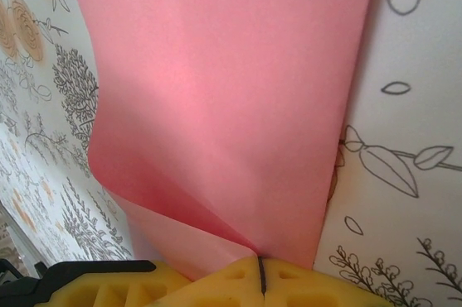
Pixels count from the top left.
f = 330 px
the sheet at column 226, row 91 distance from viewpoint - 7 cm
claw alignment to the sheet at column 226, row 91 - Left by 1 cm / up by 5 cm
